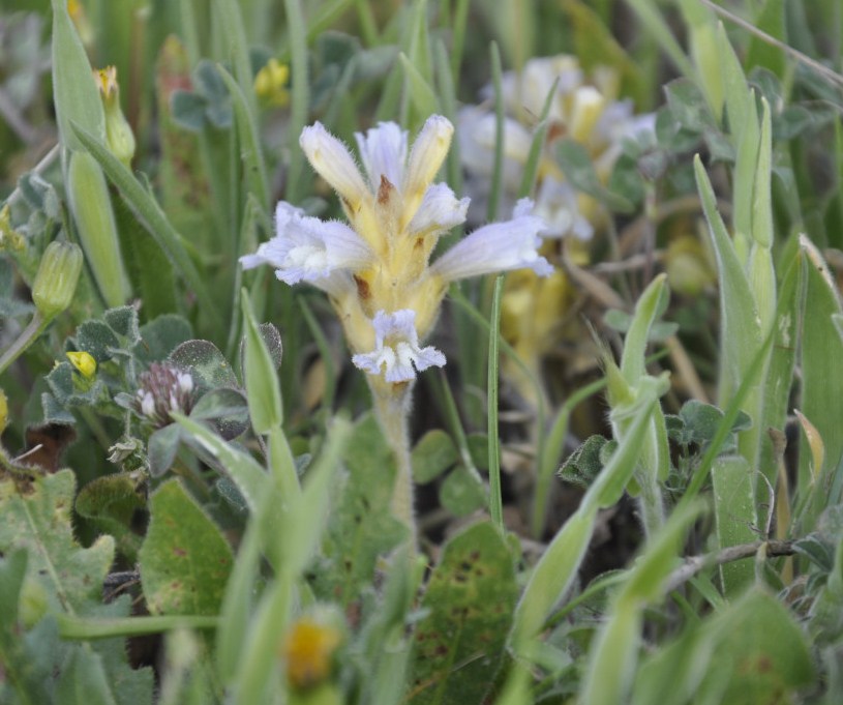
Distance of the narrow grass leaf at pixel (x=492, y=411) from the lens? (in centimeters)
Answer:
~22.0 cm.
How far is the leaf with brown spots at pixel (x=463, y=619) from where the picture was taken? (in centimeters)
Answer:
~20.4 cm.
